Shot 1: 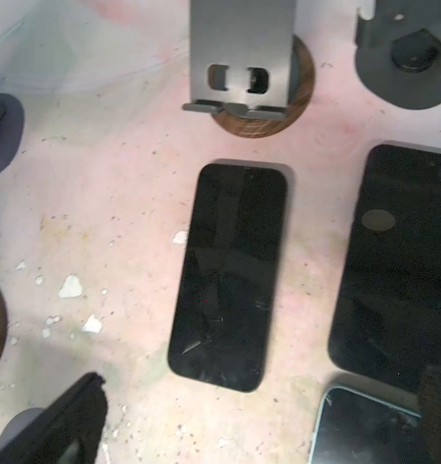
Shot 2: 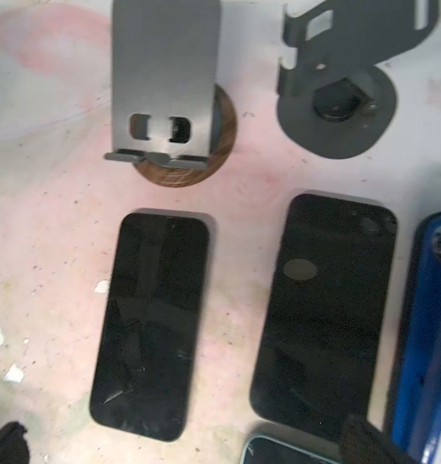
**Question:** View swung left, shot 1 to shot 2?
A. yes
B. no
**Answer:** B.

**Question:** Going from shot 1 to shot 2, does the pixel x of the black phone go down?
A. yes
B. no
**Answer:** A.

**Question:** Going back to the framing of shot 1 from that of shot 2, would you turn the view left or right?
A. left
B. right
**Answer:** A.

